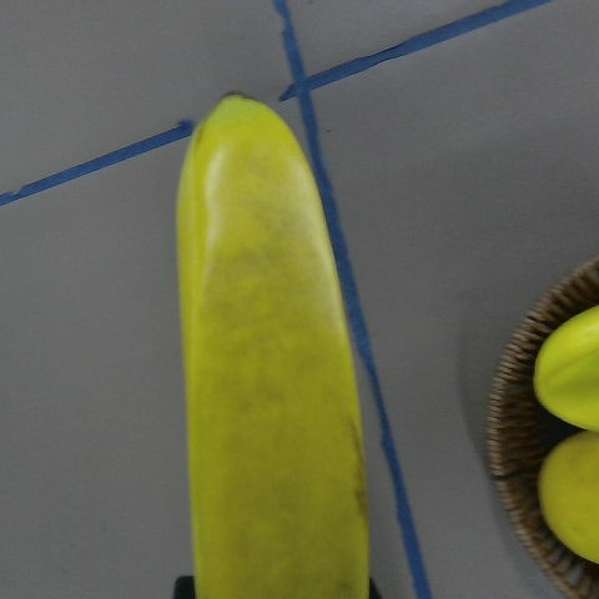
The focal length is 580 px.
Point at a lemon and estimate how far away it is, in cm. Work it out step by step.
Pixel: (578, 479)
Opposite edges: (579, 433), (579, 554)
Span in the image = 554 - 433 = 121 px
True span ≈ 6.1 cm
Depth = focal length · true span / span in the image = 580 · 6.1 / 121 = 29.2 cm
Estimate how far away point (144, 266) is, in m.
0.460
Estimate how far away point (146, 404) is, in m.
0.456
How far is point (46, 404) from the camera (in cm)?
49.3
